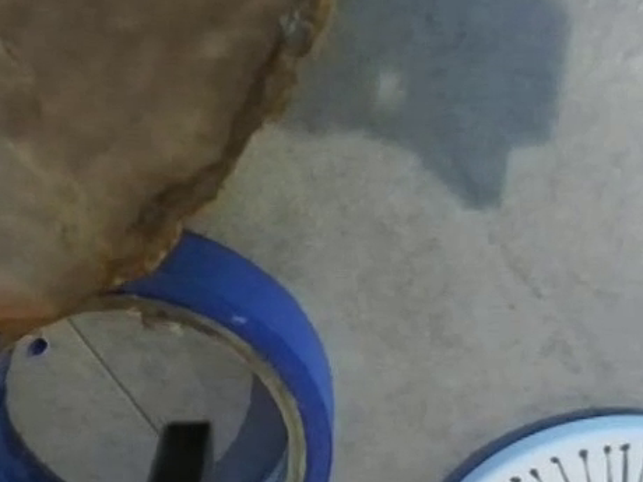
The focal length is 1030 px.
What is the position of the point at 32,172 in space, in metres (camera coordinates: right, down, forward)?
(-0.056, -0.013, 0.199)

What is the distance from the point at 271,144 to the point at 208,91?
52mm

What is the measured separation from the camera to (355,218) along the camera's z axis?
238 mm

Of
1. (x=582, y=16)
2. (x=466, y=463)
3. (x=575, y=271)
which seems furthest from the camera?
(x=466, y=463)

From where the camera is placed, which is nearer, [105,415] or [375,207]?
[375,207]

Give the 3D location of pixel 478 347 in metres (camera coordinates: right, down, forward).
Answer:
(0.038, 0.026, 0.249)

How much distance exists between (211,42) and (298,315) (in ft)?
0.269

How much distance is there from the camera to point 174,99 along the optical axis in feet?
0.604

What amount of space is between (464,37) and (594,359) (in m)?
0.085

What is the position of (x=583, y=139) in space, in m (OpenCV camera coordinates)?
(0.057, -0.022, 0.229)

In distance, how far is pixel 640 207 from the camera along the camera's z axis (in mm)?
234

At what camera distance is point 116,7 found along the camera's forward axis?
7.46 inches

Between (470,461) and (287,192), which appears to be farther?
(470,461)

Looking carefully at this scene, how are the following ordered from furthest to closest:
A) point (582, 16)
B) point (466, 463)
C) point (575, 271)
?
1. point (466, 463)
2. point (575, 271)
3. point (582, 16)

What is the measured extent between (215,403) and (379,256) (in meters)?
0.057

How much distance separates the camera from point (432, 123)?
0.750 ft

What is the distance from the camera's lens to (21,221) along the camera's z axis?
0.649 feet

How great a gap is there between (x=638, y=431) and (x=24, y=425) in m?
0.155

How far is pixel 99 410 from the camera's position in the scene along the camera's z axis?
0.259m

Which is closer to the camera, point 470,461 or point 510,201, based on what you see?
point 510,201

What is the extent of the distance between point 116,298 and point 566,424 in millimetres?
116

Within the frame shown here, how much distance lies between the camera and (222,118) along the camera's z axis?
18.0cm

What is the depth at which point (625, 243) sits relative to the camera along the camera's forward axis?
0.781 ft
